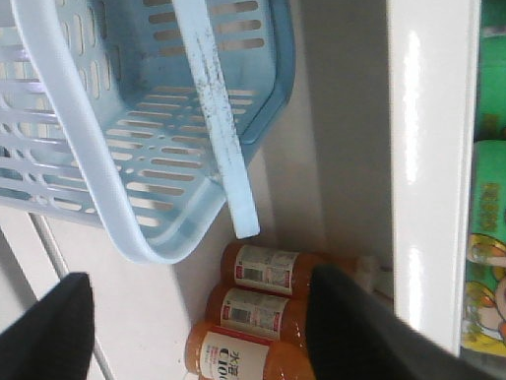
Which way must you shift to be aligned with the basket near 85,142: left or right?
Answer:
Left, that's it.
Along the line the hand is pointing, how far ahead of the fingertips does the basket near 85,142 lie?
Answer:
0.113 meters ahead.
